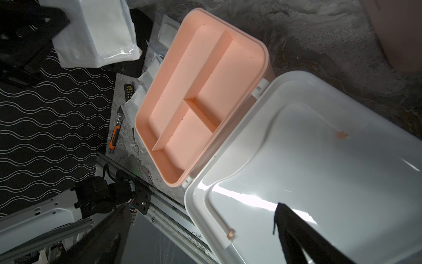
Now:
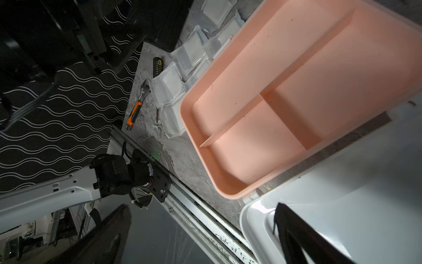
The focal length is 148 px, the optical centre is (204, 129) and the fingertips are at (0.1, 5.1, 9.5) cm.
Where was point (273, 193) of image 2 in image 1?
[204, 173]
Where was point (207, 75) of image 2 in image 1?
[151, 92]
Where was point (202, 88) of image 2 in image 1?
[151, 103]
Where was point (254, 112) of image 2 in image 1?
[188, 114]
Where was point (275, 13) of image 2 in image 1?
[191, 38]
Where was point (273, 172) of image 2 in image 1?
[197, 156]
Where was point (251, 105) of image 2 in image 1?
[183, 109]
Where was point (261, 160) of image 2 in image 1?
[195, 150]
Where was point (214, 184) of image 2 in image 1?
[163, 178]
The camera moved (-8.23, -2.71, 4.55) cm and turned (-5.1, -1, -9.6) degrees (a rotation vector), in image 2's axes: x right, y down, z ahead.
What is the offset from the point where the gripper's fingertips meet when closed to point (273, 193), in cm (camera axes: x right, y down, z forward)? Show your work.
Same point in image 1: (204, 173)
Lens distortion: small
Corrected for the turn = (204, 173) rotated by (5.1, 1, 9.6) degrees = (200, 159)
Disparity in x = 200 − 273 = -73 px
Pixels from centre = 200 − 204 = -4 px
Depth = (focal length × move right − pixels from centre × move ahead) / disparity = (148 × (-8.23) − (-4) × 4.55) / (-73) = (-1218.04 − (-18.2)) / (-73) = -1199.84 / (-73) = 16.4 cm
Right of the camera ≈ 7.6 cm
Down from the camera ≈ 6.6 cm
Offset = (right, down, depth) − fingertips = (7.6, 6.6, 16.4) − (0.1, 5.1, 9.5) = (7.5, 1.5, 6.9) cm
Would the fingertips close on that exact spot? no
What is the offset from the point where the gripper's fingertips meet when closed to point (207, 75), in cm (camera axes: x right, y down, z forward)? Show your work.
Same point in image 1: (151, 92)
Lens distortion: small
Corrected for the turn = (151, 92) rotated by (5.1, 1, 9.6) degrees = (161, 70)
Disparity in x = 161 − 207 = -46 px
Pixels from centre = 161 − 204 = -43 px
Depth = (focal length × move right − pixels from centre × move ahead) / disparity = (148 × (-8.23) − (-43) × 4.55) / (-46) = (-1218.04 − (-195.65)) / (-46) = -1022.39 / (-46) = 22.2 cm
Right of the camera ≈ 0.5 cm
Down from the camera ≈ -7.5 cm
Offset = (right, down, depth) − fingertips = (0.5, -7.5, 22.2) − (0.1, 5.1, 9.5) = (0.4, -12.6, 12.7) cm
Would the fingertips close on that exact spot? no
